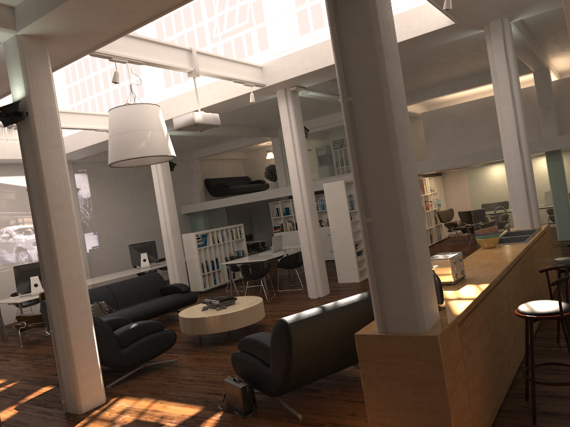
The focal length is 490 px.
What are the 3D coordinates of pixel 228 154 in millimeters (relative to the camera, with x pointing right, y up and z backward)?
(-2776, 2885, -24250)

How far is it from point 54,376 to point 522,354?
734cm

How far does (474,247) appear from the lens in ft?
52.1

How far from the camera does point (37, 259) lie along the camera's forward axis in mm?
16217

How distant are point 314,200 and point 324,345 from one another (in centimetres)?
680

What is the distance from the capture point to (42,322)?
37.9ft

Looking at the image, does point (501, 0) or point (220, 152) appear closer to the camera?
point (501, 0)

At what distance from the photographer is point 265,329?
940 centimetres

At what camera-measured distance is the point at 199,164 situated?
22.5 m

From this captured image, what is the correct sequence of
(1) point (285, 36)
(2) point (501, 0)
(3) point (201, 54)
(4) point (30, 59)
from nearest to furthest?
(4) point (30, 59)
(2) point (501, 0)
(3) point (201, 54)
(1) point (285, 36)

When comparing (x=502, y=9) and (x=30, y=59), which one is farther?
(x=502, y=9)

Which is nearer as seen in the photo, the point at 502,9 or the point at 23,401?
the point at 23,401

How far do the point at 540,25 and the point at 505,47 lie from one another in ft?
9.02

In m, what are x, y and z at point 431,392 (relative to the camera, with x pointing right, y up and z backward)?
(1.09, -1.33, -3.67)

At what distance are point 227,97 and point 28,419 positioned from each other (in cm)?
779

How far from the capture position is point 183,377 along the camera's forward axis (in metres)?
7.32

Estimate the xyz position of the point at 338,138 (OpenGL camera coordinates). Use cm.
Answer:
(199, 277, -1825)

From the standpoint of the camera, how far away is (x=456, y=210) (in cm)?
1984

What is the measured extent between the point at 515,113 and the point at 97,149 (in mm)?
12294

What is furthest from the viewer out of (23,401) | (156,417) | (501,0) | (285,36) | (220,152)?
(220,152)

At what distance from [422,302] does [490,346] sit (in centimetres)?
152

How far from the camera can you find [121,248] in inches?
745

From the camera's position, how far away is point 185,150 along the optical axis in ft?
70.0
